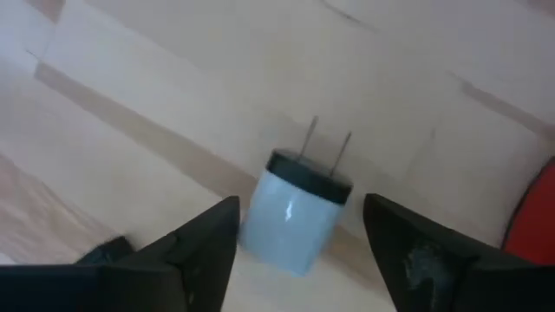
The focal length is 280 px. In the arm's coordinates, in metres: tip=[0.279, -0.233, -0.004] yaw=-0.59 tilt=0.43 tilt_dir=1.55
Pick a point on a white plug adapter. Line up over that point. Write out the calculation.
White plug adapter: at (297, 219)
Spot straight below the gripper: (305, 207)
Gap right in the image ≈ 0.001 m
Gap up in the image ≈ -0.001 m
Image right, in the arm's axes = (cos(yaw), sin(yaw)) = (cos(-0.59), sin(-0.59)) = (0.831, -0.556)
Image up, in the arm's axes = (-sin(yaw), cos(yaw)) = (0.556, 0.831)
Move = gap right × image right + gap up × image up = 0.001 × (0.831, -0.556) + (-0.001) × (0.556, 0.831) = (0.000, -0.001) m
New position = tip + move = (0.279, -0.233) + (0.000, -0.001) = (0.279, -0.234) m
Length of the move = √(0.000² + (-0.001)²) = 0.001 m
Lined up already (within 0.02 m)? 0.001 < 0.02, so yes
